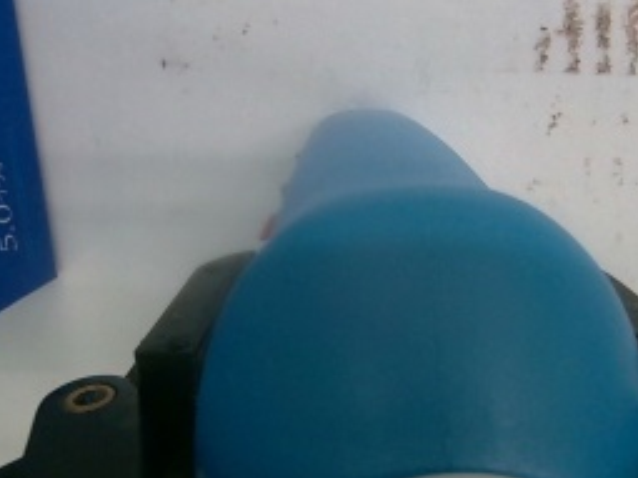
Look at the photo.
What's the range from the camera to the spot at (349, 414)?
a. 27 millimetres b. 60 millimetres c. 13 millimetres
b
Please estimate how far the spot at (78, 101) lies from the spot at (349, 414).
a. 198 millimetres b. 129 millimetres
a
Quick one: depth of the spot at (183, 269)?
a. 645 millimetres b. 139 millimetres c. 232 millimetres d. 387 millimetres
c
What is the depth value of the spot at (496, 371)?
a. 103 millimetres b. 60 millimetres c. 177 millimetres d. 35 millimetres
b
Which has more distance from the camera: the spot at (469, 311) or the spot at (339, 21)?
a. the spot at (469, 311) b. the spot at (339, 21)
b
